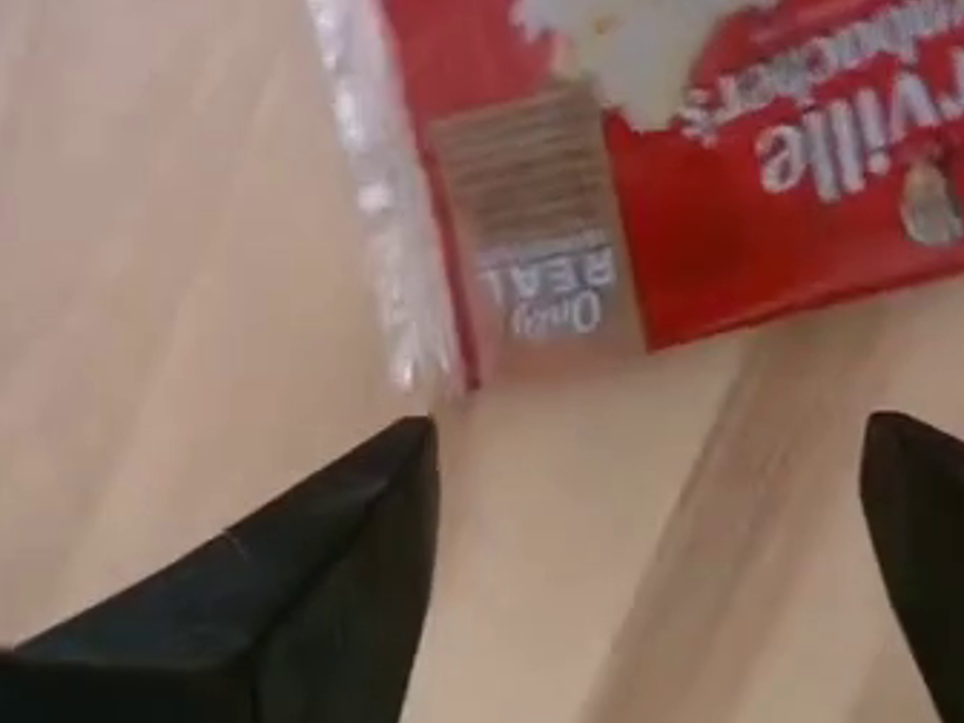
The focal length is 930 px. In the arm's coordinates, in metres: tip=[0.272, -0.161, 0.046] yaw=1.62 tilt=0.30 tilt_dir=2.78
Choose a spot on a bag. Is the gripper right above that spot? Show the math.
Bag: at (853, 41)
Going straight down, the gripper lands at: (592, 392)
Error right in the image ≈ 0.040 m
Error up in the image ≈ 0.058 m
Image right, in the arm's axes = (cos(yaw), sin(yaw)) = (cos(1.62), sin(1.62)) = (-0.049, 0.999)
Image up, in the arm's axes = (-sin(yaw), cos(yaw)) = (-0.999, -0.049)
Move = error right * image right + error up * image up = 0.040 * (-0.049, 0.999) + 0.058 * (-0.999, -0.049) = (-0.060, 0.037) m
Goal = tip + move = (0.272, -0.161) + (-0.060, 0.037) = (0.212, -0.124) m
Length of the move = sqrt((-0.060)^2 + 0.037^2) = 0.070 m
Lined up (within 0.02 m)? 0.070 >= 0.02, so no
